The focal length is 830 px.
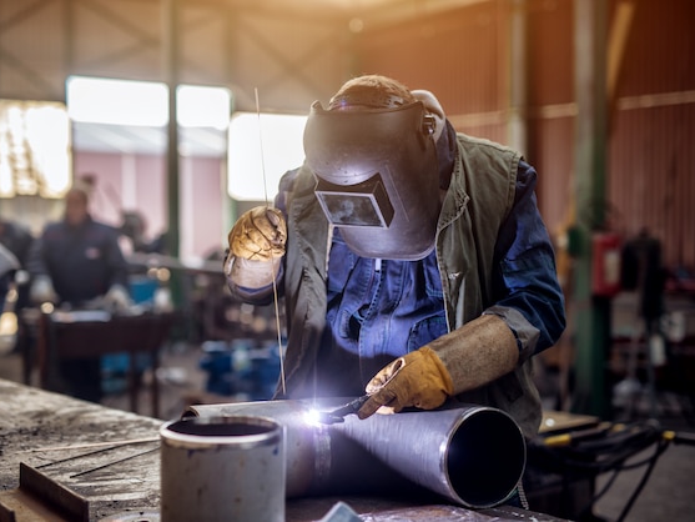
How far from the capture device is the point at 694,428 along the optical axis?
20.5 feet

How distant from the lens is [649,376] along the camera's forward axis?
6250 millimetres

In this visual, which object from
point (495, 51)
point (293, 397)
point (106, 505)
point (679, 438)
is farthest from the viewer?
point (495, 51)

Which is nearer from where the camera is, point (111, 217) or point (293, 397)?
point (293, 397)

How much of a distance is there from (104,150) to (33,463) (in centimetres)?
1525

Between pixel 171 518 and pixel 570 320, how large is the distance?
7587mm

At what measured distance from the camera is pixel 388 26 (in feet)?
44.9

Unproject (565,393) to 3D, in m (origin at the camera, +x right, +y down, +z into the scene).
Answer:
(1.72, 1.04, 6.56)

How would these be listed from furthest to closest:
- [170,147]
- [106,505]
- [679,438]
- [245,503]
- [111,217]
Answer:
[111,217] > [170,147] > [679,438] > [106,505] > [245,503]

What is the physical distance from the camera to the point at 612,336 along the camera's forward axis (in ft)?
22.7

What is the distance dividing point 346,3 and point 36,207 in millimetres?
5897

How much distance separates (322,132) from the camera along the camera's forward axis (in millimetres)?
1540

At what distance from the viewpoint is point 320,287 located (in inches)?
78.0

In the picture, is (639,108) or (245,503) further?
(639,108)

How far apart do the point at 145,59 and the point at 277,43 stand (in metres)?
2.24

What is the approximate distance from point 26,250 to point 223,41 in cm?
562

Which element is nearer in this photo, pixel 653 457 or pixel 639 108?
pixel 653 457

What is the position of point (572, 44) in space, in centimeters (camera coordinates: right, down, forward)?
(302, -291, 1124)

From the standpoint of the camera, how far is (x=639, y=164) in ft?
34.2

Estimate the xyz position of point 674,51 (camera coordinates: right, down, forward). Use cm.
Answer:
(392, -251, 1005)

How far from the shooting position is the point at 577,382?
6.33 meters

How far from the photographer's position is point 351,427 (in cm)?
158

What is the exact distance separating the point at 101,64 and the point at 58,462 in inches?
454
